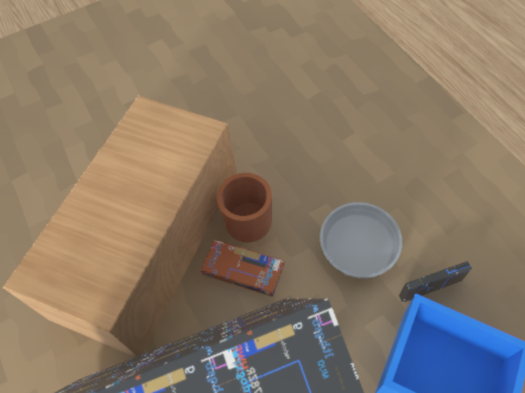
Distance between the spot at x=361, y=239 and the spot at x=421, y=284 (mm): 70
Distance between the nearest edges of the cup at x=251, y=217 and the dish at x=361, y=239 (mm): 45
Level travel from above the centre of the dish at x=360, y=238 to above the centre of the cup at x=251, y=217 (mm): 102
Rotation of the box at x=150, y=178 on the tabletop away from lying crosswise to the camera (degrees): 67
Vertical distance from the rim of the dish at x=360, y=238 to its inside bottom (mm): 12
